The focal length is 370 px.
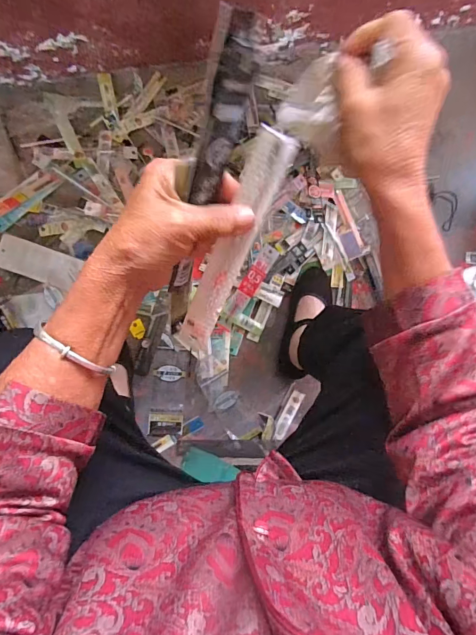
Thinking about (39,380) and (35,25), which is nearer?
(39,380)

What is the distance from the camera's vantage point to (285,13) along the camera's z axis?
0.747 m

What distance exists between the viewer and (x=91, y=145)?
0.779 meters

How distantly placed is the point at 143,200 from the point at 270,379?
58.4 centimetres

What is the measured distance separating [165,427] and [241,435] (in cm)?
15.5

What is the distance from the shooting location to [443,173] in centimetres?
89.2

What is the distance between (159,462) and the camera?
0.407m

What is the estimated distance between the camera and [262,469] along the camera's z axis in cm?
38.6

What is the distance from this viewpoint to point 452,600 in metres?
0.166

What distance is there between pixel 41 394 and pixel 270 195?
205mm

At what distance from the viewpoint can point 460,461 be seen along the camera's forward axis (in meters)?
0.242

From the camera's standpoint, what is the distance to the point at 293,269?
78.9cm

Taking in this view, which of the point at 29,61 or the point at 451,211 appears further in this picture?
the point at 451,211

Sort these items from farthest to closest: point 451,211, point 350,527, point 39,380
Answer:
point 451,211 → point 39,380 → point 350,527

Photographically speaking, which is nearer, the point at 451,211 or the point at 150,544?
the point at 150,544

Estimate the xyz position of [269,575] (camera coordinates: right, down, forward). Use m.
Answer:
(0.016, 0.133, 0.187)

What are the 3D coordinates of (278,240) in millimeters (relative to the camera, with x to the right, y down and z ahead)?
(84, -159, 776)

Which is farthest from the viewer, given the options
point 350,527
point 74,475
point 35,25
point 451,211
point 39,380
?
point 451,211

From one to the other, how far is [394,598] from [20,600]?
0.189 m

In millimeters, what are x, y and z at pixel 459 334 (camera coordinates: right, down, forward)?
(157, 13, 263)

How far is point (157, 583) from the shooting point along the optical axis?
0.203 meters

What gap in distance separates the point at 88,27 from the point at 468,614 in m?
0.926

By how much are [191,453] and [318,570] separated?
0.321 metres
